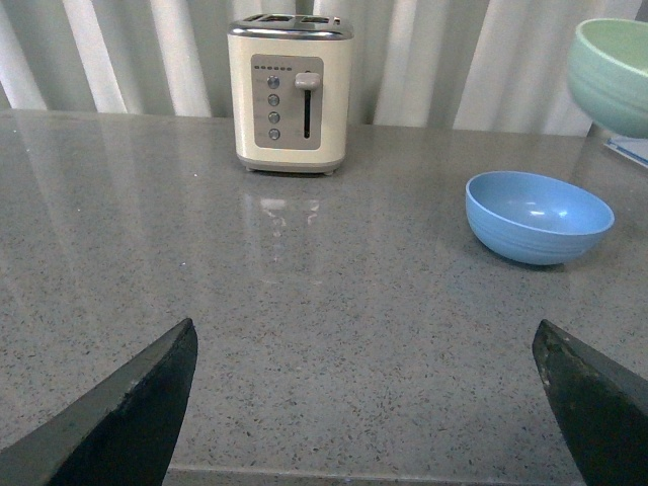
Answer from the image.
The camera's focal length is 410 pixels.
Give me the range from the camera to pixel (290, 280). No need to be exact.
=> 0.36 meters
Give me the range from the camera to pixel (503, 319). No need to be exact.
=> 0.32 meters
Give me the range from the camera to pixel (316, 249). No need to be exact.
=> 0.40 meters
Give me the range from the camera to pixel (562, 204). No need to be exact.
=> 0.42 meters
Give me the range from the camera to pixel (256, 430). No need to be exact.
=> 0.23 meters
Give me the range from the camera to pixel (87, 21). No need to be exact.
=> 0.69 meters
